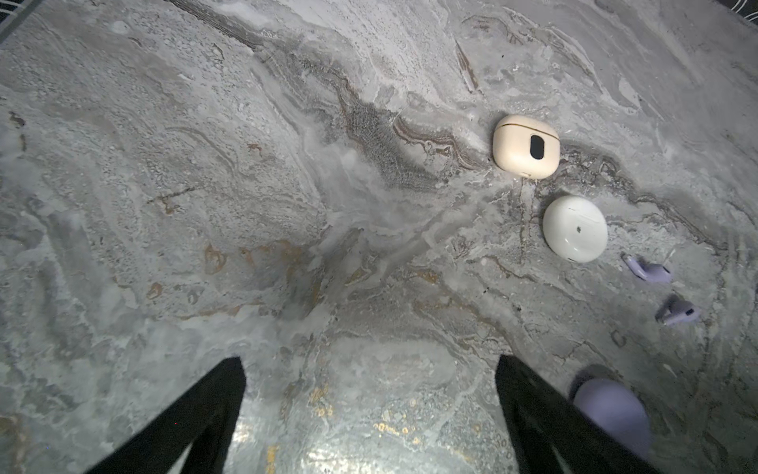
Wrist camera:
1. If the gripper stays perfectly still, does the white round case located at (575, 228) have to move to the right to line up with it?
no
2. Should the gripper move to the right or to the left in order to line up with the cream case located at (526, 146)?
right
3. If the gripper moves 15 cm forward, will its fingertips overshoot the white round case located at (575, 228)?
yes
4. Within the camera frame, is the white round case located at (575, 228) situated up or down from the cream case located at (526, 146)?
down
